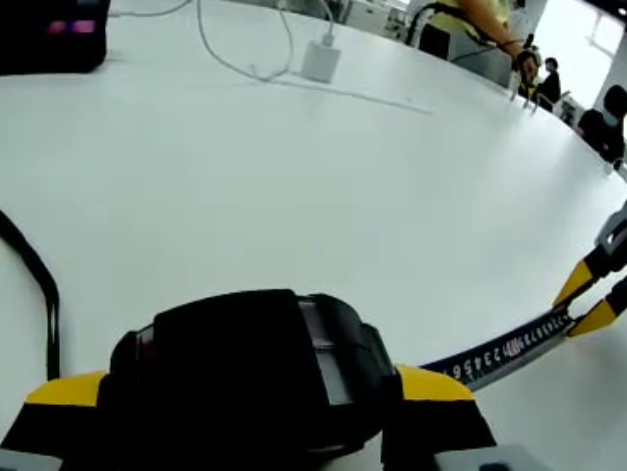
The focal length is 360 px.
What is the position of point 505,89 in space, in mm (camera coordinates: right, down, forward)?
(882, -616, 1338)

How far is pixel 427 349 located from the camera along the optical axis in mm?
205

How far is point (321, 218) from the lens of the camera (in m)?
0.259

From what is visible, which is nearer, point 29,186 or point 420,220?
point 29,186

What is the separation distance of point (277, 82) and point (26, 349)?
411mm

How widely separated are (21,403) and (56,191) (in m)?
0.144

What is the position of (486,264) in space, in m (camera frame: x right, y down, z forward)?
(0.154, 0.027, 0.289)

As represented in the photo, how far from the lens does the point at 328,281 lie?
218mm

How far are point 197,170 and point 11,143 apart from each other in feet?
0.529

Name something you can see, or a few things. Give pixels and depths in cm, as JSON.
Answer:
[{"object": "black tape measure case", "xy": [245, 374], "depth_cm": 7.3}]

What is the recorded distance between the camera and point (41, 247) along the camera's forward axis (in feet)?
0.525

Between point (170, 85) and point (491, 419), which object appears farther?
point (170, 85)

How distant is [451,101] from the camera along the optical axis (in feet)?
2.231

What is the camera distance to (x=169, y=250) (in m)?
0.193

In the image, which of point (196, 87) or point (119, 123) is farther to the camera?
point (196, 87)

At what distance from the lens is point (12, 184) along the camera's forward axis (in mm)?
178

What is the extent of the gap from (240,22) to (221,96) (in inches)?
15.96

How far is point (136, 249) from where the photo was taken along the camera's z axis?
186 mm
